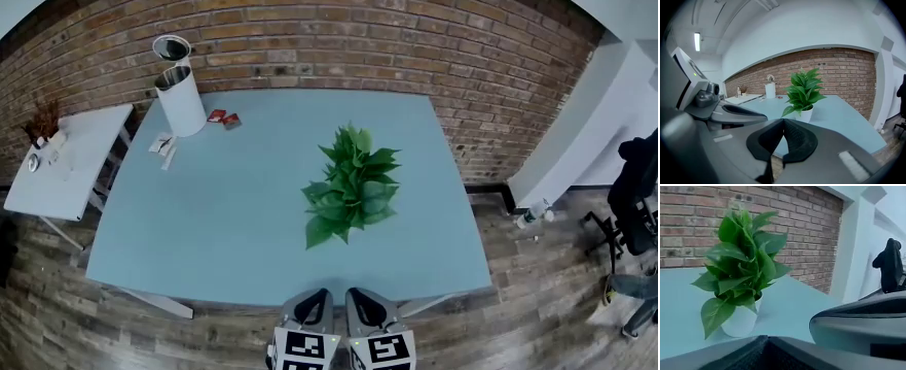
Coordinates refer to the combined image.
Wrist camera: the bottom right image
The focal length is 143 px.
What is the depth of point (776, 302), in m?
0.472
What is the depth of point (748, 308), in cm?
23.5
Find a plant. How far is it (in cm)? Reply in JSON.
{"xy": [740, 267], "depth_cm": 23.2}
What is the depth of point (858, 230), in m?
1.222
